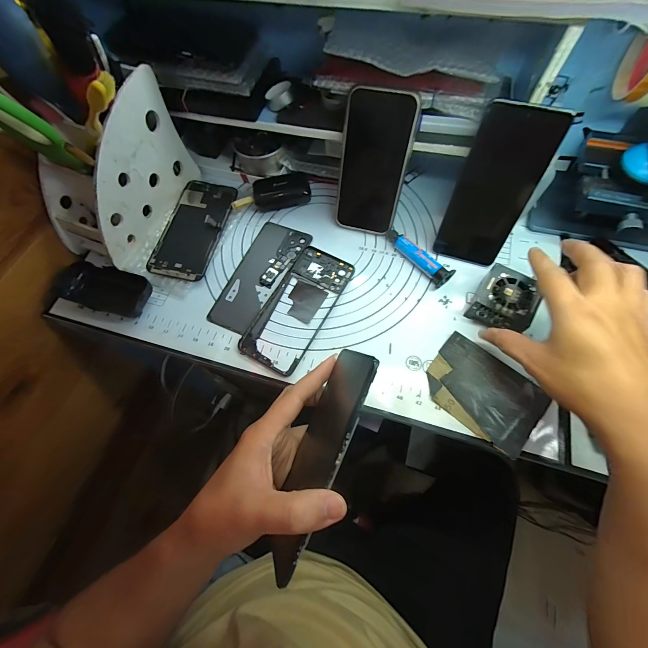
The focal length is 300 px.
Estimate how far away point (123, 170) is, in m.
0.317
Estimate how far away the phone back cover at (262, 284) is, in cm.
38.0
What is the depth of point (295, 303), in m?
0.358
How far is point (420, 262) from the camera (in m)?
0.358
